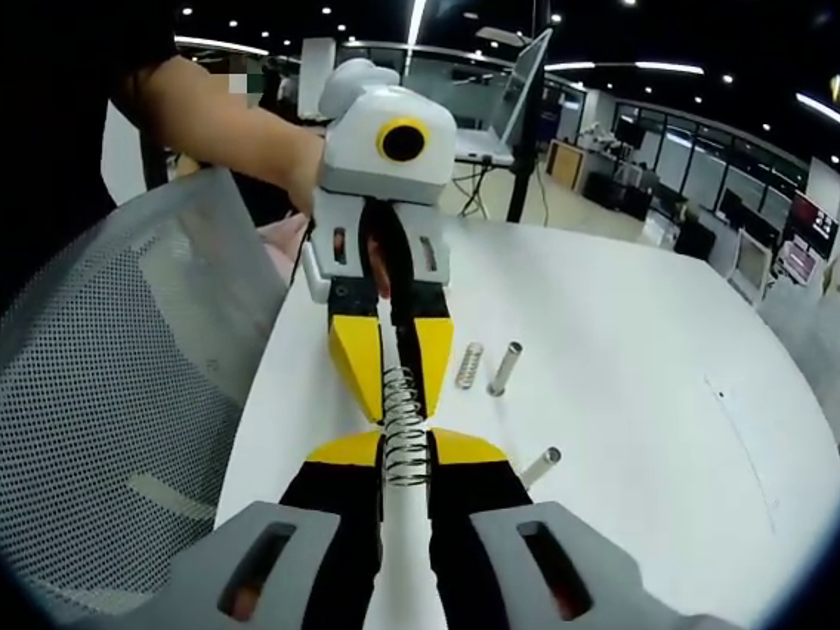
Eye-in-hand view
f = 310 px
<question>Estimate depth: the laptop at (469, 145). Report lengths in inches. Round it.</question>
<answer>20</answer>
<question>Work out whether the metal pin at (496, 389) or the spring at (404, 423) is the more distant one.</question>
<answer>metal pin</answer>
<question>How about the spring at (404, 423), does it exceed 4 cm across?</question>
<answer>No.</answer>
